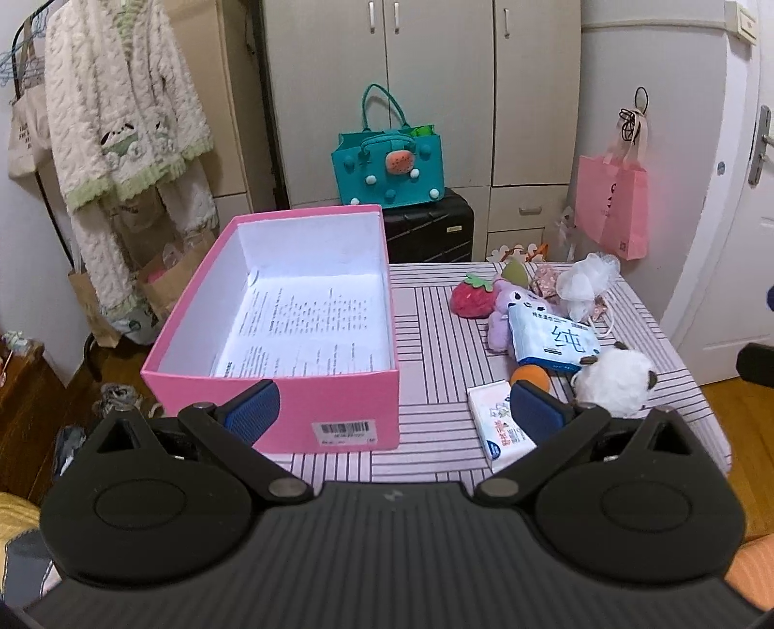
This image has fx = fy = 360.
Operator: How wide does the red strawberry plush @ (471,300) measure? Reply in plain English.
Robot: 0.053 meters, roughly.
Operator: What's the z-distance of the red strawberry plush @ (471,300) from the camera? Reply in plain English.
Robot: 0.423 meters or so.
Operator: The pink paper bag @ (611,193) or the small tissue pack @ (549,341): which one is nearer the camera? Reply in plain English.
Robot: The small tissue pack.
